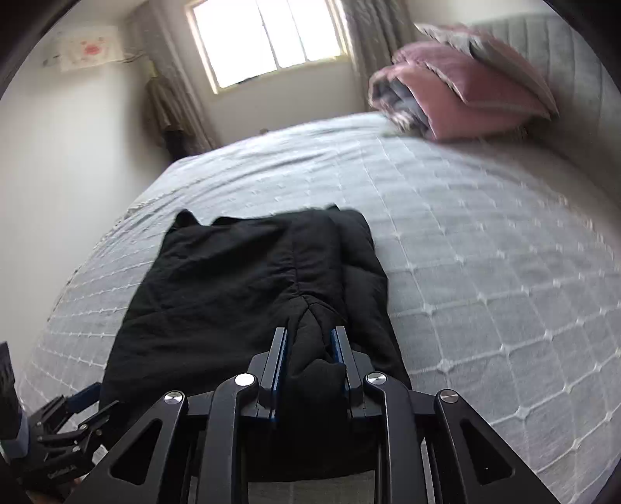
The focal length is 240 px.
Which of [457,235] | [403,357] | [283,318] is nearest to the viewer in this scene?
[283,318]

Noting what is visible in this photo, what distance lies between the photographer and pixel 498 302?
21.7 cm

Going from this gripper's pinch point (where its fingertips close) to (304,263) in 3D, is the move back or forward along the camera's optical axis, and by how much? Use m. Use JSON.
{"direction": "forward", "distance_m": 0.075}

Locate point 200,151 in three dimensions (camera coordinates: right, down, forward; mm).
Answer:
(-1135, -1235, 2046)

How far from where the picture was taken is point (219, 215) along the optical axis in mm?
533

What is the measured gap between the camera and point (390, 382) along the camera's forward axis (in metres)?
0.075

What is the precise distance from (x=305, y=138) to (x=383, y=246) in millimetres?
814

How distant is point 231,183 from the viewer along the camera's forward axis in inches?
26.97

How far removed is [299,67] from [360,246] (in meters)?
2.387

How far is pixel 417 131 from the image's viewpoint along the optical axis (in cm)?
68.5

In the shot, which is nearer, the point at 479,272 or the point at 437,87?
the point at 479,272

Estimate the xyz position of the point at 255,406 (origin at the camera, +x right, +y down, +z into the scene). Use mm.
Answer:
(-18, 43, 68)

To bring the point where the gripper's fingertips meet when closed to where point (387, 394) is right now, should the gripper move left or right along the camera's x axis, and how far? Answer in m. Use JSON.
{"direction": "right", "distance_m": 0.024}

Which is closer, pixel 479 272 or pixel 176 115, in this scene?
pixel 479 272

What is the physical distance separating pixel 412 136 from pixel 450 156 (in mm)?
240

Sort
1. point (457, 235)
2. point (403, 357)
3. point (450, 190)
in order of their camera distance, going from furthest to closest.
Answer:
1. point (450, 190)
2. point (457, 235)
3. point (403, 357)

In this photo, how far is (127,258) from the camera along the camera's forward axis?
52.3 centimetres

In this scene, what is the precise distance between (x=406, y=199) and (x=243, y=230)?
0.306 meters

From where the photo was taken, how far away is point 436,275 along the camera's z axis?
0.272 m

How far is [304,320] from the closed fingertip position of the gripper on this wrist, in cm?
3.1

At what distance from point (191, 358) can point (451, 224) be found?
38.4 cm

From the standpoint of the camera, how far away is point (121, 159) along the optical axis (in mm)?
1395

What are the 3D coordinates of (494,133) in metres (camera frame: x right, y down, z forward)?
(0.637, -0.489, 0.553)

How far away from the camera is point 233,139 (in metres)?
2.153

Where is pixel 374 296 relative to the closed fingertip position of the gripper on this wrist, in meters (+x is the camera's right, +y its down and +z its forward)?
(0.049, -0.017, 0.060)

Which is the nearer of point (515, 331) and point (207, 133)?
point (515, 331)

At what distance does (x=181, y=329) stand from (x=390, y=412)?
18.3 cm
